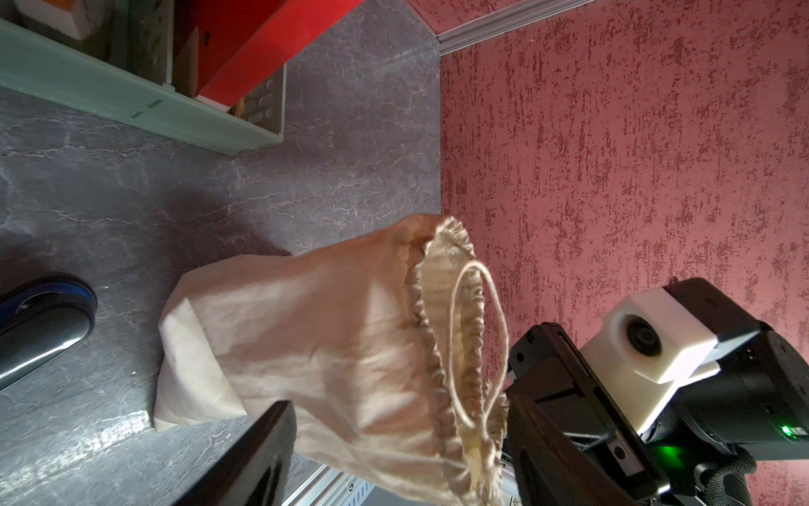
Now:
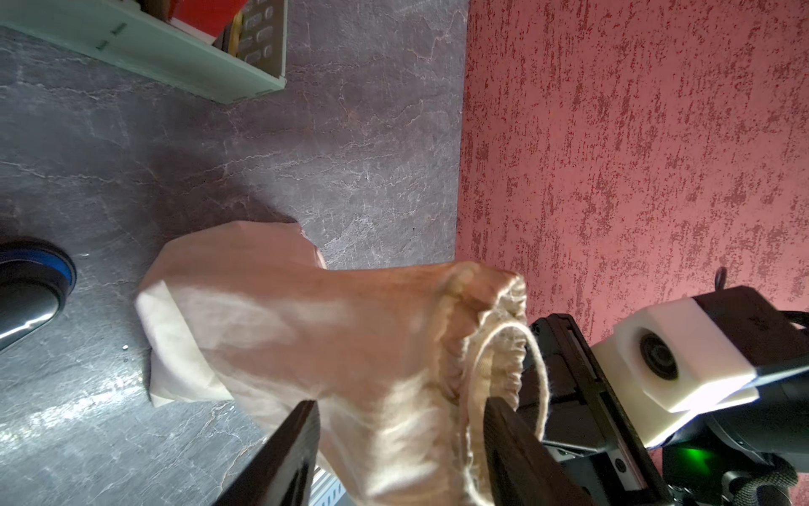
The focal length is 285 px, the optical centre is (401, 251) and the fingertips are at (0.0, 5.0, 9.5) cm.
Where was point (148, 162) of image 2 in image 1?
[164, 205]
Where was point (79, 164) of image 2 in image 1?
[107, 209]
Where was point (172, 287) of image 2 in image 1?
[194, 300]
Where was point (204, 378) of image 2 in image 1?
[213, 394]
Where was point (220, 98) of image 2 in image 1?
[226, 150]
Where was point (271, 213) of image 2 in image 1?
[268, 247]
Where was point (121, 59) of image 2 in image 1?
[148, 124]
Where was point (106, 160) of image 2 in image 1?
[129, 205]
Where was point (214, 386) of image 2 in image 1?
[222, 402]
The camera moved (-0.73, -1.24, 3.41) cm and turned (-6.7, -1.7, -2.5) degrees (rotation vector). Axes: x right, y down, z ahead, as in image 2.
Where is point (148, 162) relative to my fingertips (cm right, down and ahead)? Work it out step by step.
Match in image 1: (164, 205)
Lens distortion: small
Without the rotation = (164, 205) rotated by (6.7, 1.7, 2.5) degrees = (175, 161)
Parallax in x = 175 - 148 = 27 px
Pixels from centre = 175 - 401 = -226 px
Depth = (focal length * move right - pixels from centre * move ahead) / parallax = (285 * (-0.73) - (-226) * 3.41) / 27 = (-208.05 - (-770.66)) / 27 = 562.61 / 27 = 20.8 cm
Right of the camera ~ -18.5 cm
Down from the camera ~ -6.1 cm
Offset = (right, down, depth) - fingertips = (-18.5, -6.1, 20.8) - (0.0, 5.0, 9.5) = (-18.5, -11.1, 11.3) cm
Would closing now pinch that exact spot? no
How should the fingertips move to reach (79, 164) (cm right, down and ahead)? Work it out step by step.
Match in image 1: (107, 209)
Lens distortion: small
Without the rotation = (107, 209) rotated by (6.7, 1.7, 2.5) degrees = (119, 163)
Parallax in x = 119 - 79 = 40 px
Pixels from centre = 119 - 401 = -282 px
Depth = (focal length * move right - pixels from centre * move ahead) / parallax = (285 * (-0.73) - (-282) * 3.41) / 40 = (-208.05 - (-961.62)) / 40 = 753.57 / 40 = 18.8 cm
Right of the camera ~ -21.3 cm
Down from the camera ~ -5.4 cm
Offset = (right, down, depth) - fingertips = (-21.3, -5.4, 18.8) - (0.0, 5.0, 9.5) = (-21.3, -10.4, 9.3) cm
Would closing now pinch that exact spot? no
